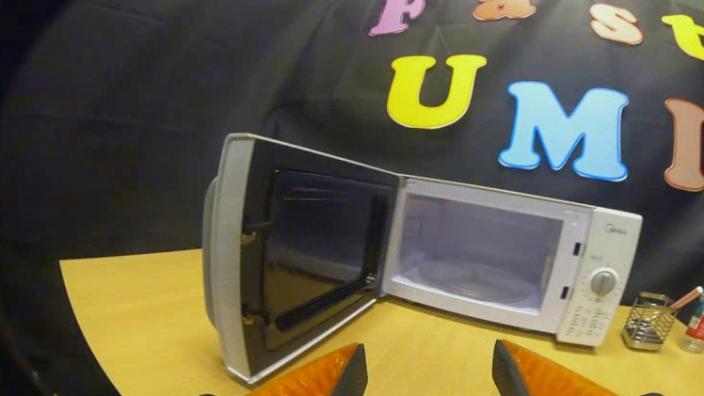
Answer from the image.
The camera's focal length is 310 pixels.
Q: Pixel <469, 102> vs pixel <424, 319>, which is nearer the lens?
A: pixel <424, 319>
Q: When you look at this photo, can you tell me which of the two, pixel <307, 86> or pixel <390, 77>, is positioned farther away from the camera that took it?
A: pixel <307, 86>
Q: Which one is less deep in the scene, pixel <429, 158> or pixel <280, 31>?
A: pixel <429, 158>
